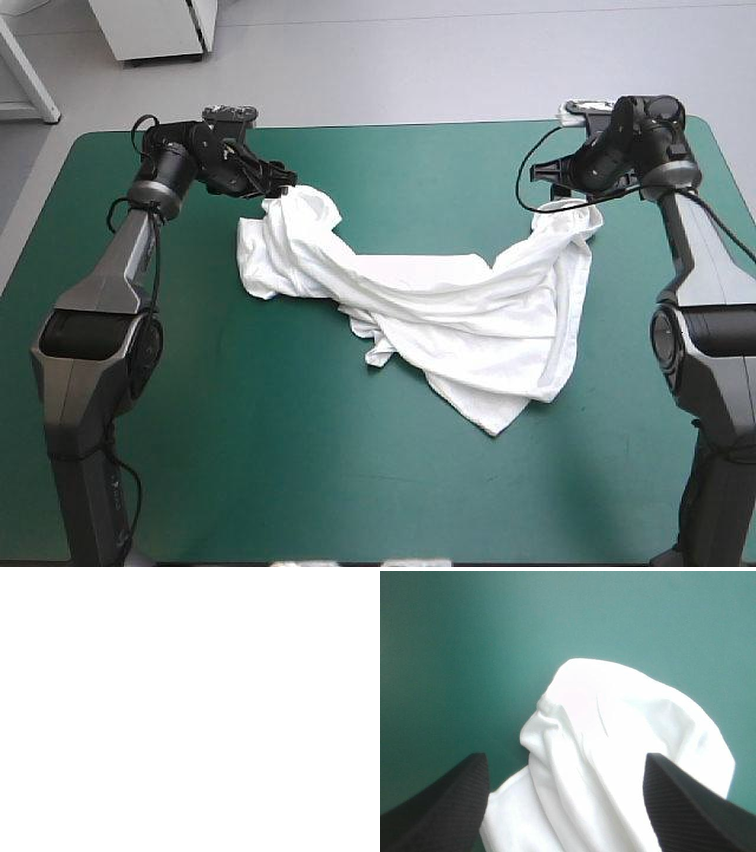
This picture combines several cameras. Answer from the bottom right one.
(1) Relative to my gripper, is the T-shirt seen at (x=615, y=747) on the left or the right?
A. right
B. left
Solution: A.
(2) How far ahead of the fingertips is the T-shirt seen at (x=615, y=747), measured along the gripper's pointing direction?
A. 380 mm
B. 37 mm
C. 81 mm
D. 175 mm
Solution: C.
